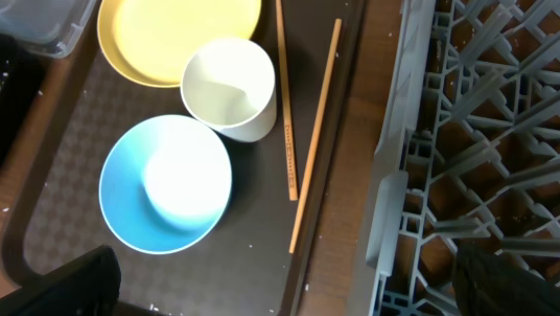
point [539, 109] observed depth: 269 mm
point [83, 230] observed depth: 339 mm
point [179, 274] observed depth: 318 mm
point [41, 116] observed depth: 376 mm
